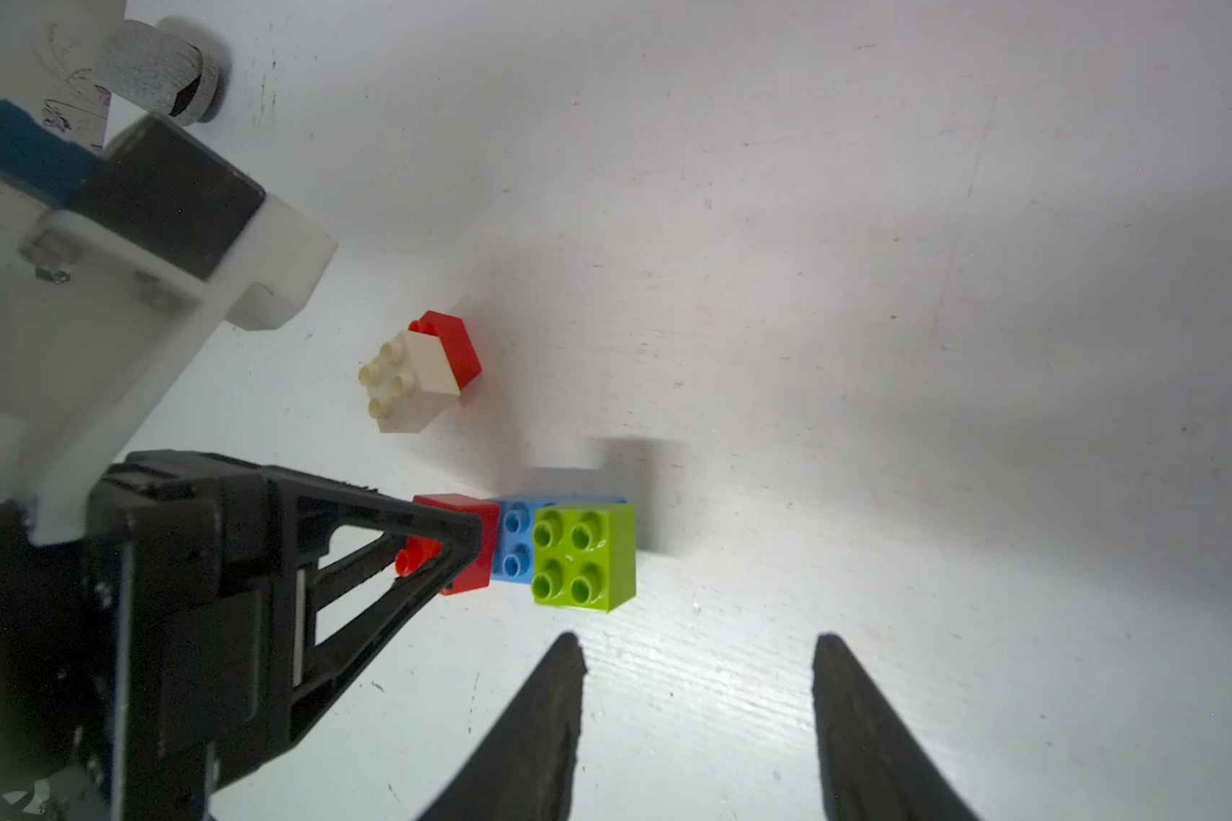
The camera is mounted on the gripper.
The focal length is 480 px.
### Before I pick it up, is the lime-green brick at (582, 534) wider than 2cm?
Yes

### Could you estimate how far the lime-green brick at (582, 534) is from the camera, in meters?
0.174m

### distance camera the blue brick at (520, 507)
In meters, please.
0.201m

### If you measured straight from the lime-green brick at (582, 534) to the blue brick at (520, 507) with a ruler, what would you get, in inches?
1.6in

